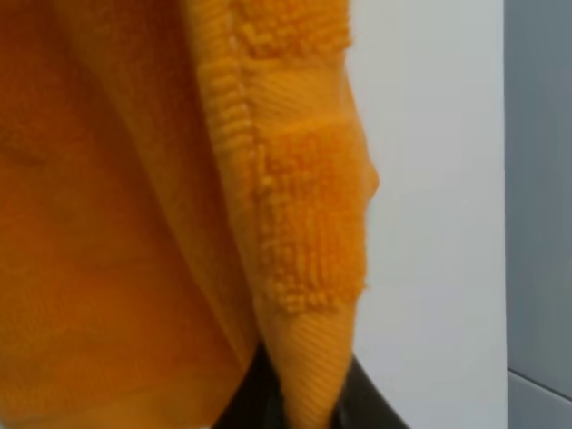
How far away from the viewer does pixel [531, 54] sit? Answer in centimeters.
32.5 cm
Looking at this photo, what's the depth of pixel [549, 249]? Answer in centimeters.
35.6 cm
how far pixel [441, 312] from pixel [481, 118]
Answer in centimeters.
10.8 cm
